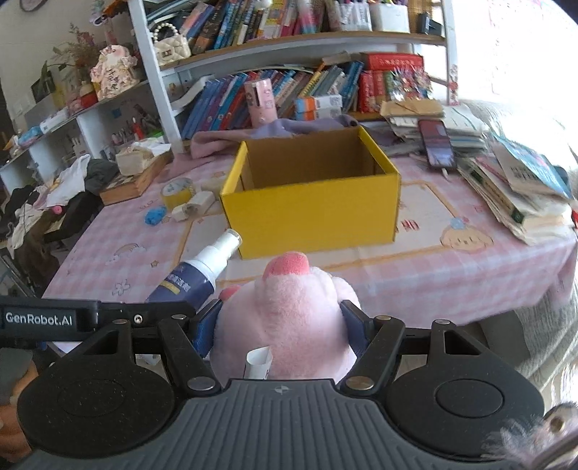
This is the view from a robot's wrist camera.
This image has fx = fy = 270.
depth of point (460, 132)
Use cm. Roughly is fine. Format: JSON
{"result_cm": 55}
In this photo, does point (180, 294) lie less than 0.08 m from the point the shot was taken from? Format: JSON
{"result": false}
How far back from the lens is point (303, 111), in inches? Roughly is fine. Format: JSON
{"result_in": 31}
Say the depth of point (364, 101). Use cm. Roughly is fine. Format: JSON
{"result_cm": 80}
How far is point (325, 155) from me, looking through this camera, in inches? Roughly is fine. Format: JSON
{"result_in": 21}
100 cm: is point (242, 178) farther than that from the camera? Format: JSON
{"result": false}
